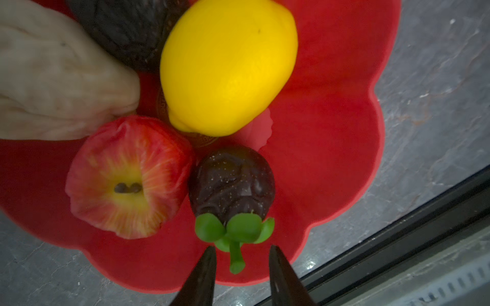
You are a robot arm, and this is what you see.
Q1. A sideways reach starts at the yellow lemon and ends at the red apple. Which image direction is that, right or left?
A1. Left.

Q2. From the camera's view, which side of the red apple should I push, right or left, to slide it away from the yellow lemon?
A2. Right.

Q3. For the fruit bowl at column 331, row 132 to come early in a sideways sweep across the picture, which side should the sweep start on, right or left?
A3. Right.

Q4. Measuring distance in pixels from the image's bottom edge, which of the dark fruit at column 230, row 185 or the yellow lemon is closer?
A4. The dark fruit.

